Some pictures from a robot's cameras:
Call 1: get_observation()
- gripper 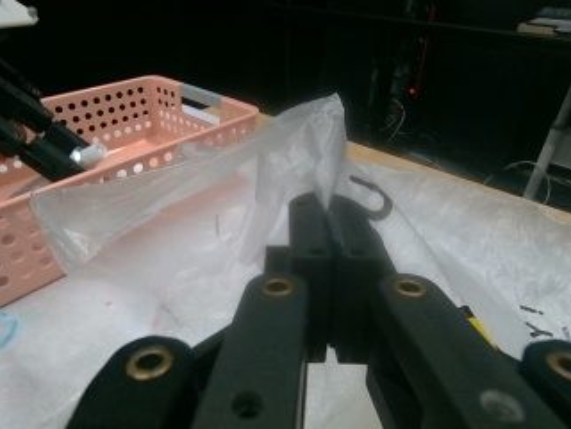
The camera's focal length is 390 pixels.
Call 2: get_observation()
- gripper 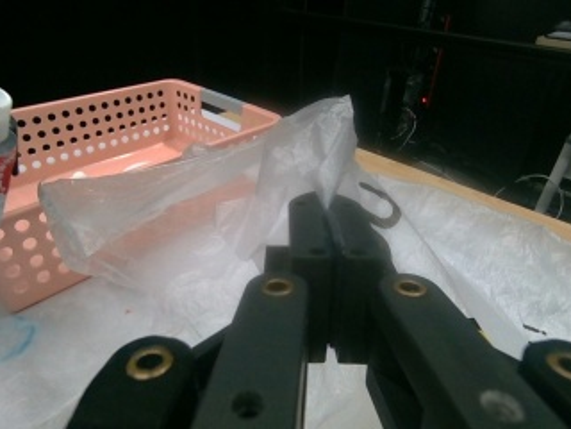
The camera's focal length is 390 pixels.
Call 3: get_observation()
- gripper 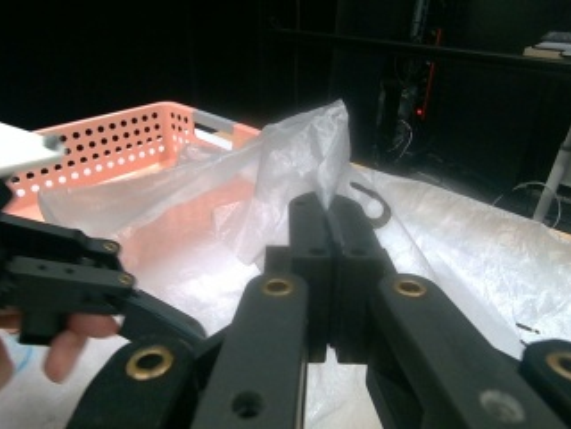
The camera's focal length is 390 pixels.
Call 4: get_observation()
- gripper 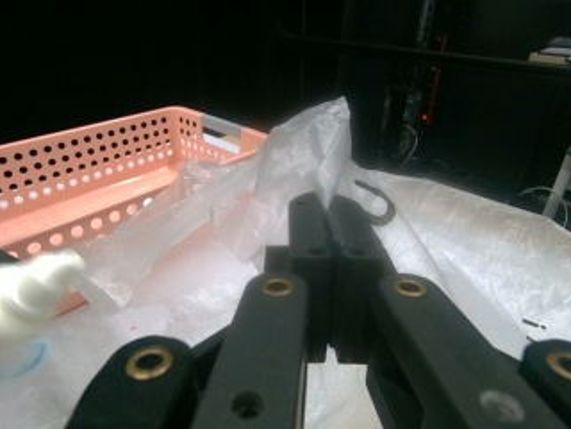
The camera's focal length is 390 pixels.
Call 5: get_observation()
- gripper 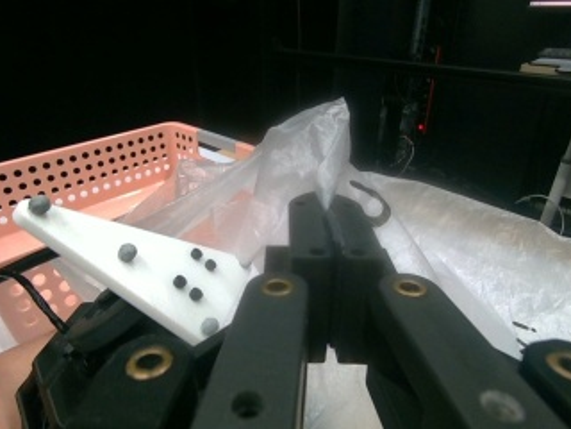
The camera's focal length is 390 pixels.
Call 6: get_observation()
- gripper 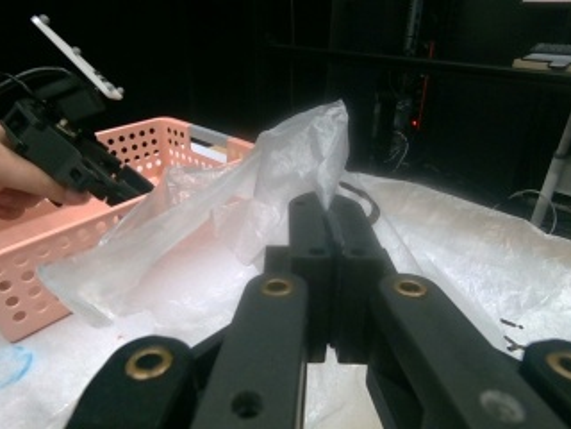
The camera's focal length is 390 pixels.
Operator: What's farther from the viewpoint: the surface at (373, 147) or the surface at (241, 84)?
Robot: surface at (373, 147)
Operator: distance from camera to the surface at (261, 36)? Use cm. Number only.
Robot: 139.2
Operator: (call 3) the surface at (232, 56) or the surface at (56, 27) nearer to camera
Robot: surface at (56, 27)
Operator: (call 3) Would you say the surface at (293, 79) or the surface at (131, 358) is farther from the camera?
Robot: surface at (293, 79)
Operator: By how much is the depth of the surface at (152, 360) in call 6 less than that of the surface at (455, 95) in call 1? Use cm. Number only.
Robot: 170.1
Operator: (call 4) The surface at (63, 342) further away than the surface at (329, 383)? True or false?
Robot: True.
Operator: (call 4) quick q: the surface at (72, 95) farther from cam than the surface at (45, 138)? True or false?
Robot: True.
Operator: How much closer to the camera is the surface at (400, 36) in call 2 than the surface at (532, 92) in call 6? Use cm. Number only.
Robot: 40.5
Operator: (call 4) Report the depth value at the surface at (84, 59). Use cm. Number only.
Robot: 113.0
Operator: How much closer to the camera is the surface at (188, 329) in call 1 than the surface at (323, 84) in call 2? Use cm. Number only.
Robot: 113.9
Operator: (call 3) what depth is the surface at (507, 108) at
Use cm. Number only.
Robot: 157.0
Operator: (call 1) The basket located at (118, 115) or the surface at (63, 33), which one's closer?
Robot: basket located at (118, 115)
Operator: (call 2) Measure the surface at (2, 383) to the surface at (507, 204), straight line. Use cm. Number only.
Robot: 49.0
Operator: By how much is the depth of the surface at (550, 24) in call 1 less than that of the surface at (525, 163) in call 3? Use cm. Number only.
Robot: 56.8
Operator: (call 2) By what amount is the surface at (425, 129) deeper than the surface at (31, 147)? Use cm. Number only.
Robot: 149.4
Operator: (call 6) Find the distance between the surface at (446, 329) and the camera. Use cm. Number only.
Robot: 6.2
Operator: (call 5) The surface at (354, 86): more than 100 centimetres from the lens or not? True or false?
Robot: True.
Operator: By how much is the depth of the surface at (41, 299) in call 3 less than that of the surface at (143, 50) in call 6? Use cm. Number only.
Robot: 112.5
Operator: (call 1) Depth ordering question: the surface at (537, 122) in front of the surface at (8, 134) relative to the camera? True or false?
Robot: False.
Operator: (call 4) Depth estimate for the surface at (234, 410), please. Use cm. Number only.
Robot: 4.9
